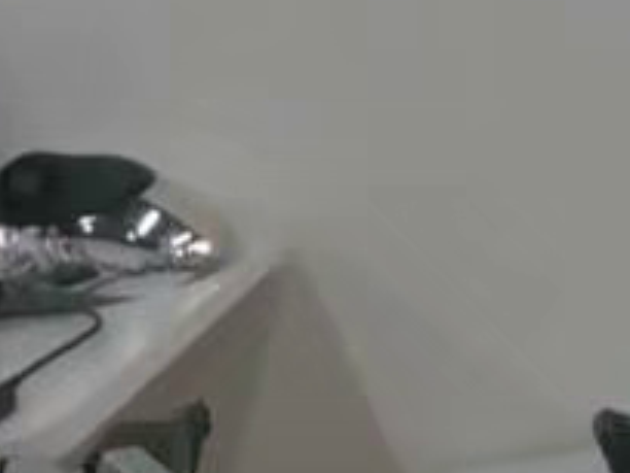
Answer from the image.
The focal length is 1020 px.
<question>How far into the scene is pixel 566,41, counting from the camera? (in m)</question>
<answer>Around 0.707 metres.</answer>
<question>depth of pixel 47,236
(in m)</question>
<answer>The depth is 0.756 metres.</answer>
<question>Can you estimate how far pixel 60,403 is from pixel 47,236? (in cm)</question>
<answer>It comes to 26.8 centimetres.</answer>
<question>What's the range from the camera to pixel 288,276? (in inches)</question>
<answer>It's about 31.8 inches away.</answer>
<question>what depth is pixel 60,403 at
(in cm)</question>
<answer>Pixel 60,403 sits about 51.0 centimetres away.</answer>
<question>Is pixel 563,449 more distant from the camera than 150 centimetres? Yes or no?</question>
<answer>No.</answer>
